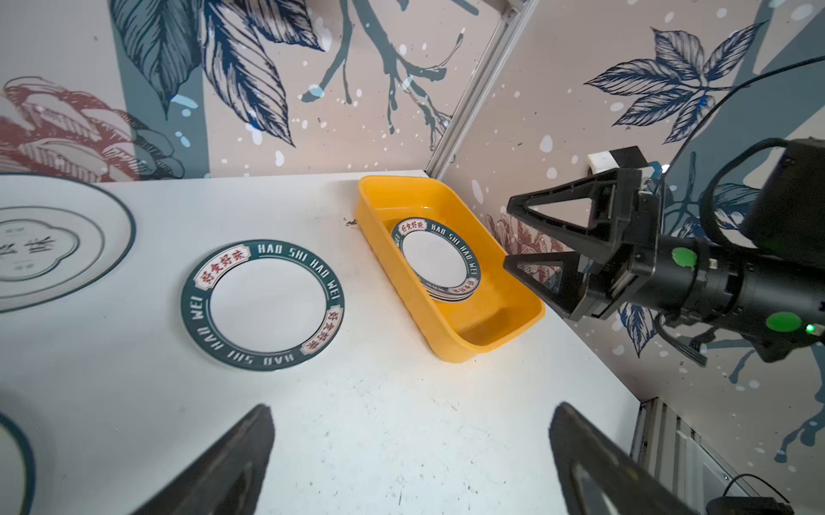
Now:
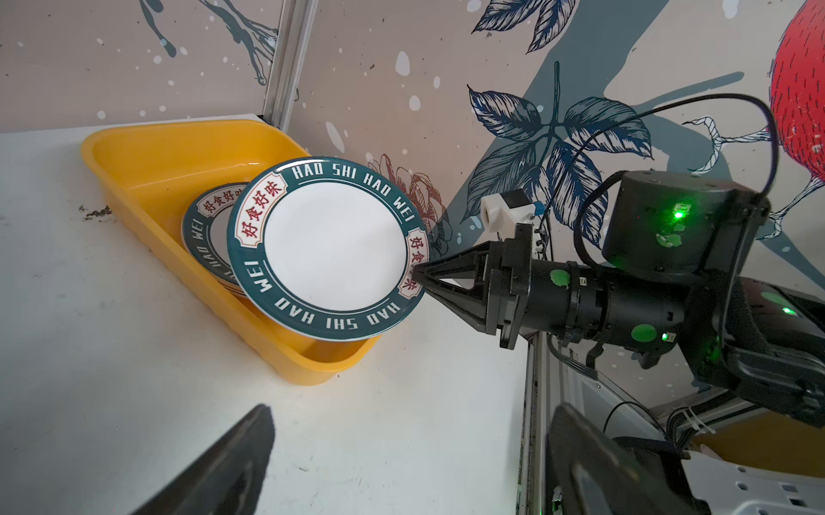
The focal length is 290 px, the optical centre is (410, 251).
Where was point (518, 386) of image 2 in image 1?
[625, 435]
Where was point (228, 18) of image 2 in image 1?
[426, 111]
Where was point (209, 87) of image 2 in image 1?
[402, 152]
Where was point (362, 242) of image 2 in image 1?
hidden
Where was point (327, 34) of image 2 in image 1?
[488, 119]
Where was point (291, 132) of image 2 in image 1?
[442, 184]
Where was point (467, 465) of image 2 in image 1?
hidden
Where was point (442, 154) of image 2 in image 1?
[570, 215]
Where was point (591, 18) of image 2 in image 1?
[732, 121]
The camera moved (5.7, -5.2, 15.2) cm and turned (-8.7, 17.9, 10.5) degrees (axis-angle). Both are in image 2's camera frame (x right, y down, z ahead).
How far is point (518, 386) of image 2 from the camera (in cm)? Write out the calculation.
Same point in image 1: (625, 435)
Lens distortion: small, but non-square pixels can throw off triangulation
Depth ≈ 46.8 cm
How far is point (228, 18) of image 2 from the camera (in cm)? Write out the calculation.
Same point in image 1: (426, 111)
Lens distortion: small, but non-square pixels can throw off triangulation
Depth ≈ 46.5 cm
